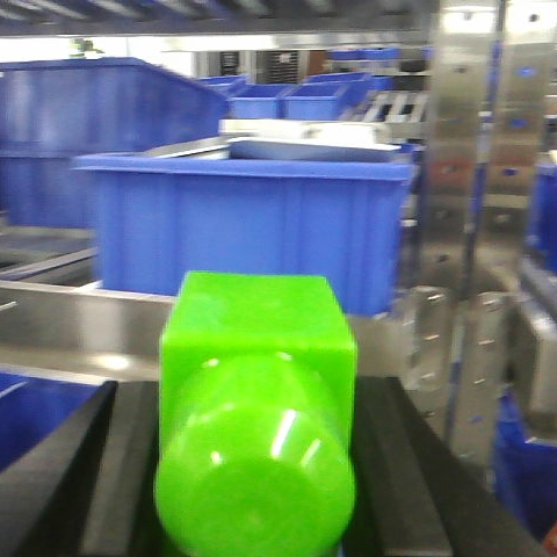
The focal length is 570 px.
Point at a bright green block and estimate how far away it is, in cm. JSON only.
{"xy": [255, 482], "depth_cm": 8.5}
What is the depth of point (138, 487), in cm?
9.2
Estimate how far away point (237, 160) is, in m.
0.654
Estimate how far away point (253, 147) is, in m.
0.716
